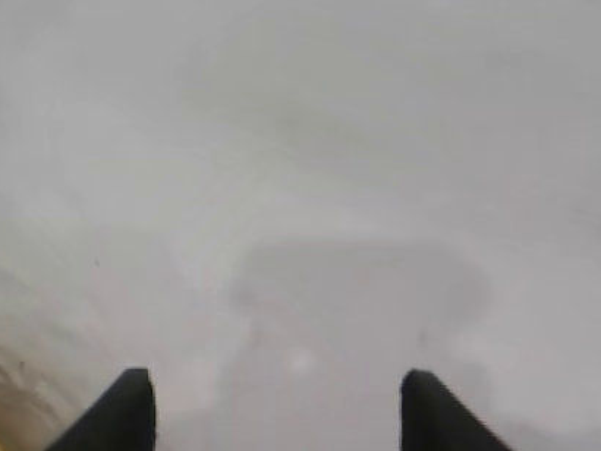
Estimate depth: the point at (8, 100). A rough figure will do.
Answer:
28 cm from the camera.
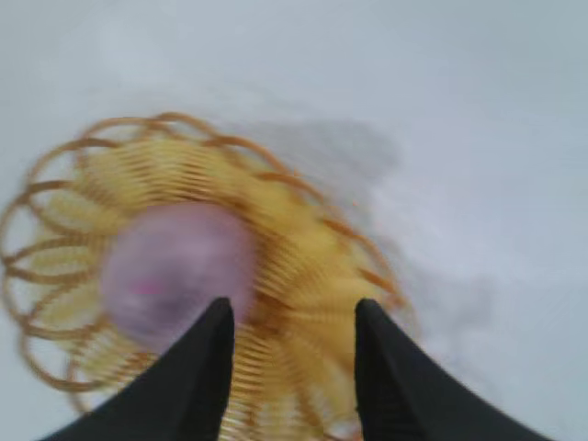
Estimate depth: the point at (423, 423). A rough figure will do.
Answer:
7 cm from the camera.
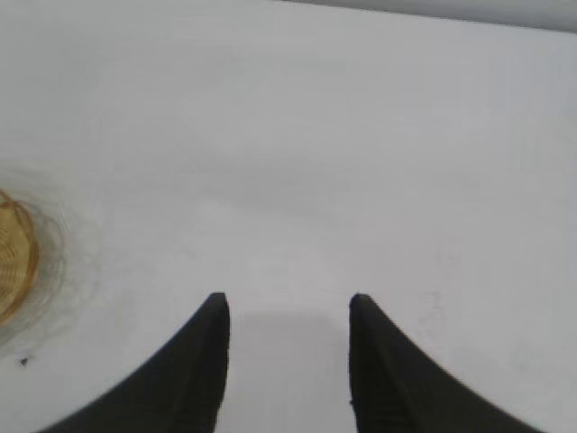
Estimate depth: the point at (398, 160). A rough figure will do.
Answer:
38 cm from the camera.
